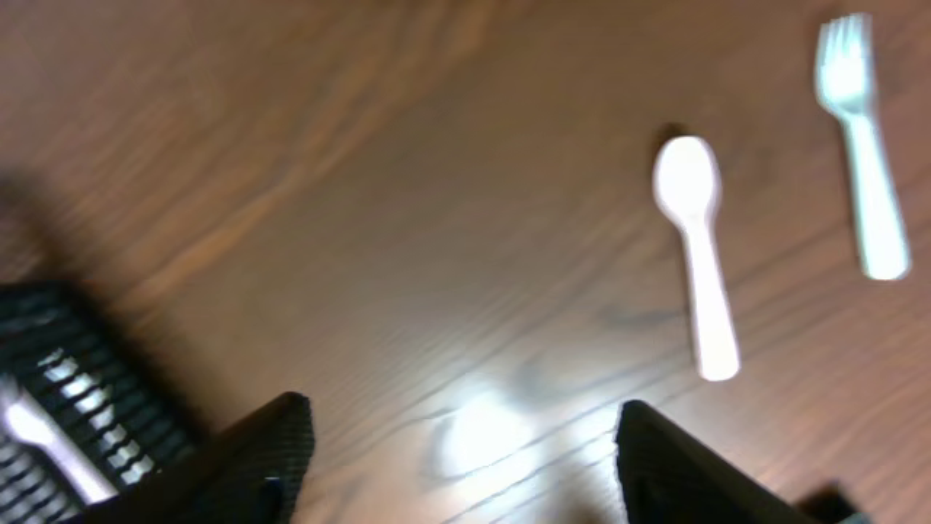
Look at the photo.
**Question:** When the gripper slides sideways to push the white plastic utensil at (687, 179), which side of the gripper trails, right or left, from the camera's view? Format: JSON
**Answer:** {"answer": "left"}

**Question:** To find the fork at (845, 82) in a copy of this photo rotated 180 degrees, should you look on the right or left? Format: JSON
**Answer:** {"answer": "left"}

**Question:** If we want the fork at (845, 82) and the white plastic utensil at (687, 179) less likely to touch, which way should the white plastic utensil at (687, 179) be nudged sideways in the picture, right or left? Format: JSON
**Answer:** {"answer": "left"}

